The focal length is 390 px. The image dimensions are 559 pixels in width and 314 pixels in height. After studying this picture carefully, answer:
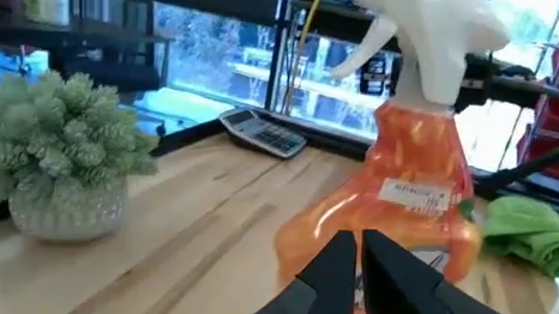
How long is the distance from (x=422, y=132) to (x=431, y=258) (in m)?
0.065

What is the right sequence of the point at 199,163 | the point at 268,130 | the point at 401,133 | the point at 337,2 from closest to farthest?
the point at 401,133
the point at 199,163
the point at 268,130
the point at 337,2

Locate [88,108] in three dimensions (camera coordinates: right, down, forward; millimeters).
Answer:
(-160, -40, 350)

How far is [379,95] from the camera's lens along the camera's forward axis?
23.52 inches

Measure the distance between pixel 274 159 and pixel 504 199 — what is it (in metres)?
0.376

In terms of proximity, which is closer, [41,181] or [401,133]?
[401,133]

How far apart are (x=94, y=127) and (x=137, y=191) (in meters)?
0.173

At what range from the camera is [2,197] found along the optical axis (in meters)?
0.322

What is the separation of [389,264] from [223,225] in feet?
1.277

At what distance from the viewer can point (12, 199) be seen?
322 millimetres

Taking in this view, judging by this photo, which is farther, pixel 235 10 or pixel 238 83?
pixel 238 83

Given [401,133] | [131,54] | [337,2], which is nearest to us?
[401,133]

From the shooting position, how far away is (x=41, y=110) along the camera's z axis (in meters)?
0.321

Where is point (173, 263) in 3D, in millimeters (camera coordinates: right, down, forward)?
(-100, 101, 376)

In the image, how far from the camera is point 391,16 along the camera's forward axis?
0.181 m

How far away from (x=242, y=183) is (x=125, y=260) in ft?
0.737

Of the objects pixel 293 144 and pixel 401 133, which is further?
pixel 293 144

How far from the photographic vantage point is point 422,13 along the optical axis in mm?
174

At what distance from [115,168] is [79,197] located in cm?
3.5

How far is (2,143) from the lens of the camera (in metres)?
0.313

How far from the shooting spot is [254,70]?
3.558 metres

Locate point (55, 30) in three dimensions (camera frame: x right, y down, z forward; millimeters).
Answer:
(-654, -371, 1249)

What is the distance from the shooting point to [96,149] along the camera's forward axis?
0.328 metres
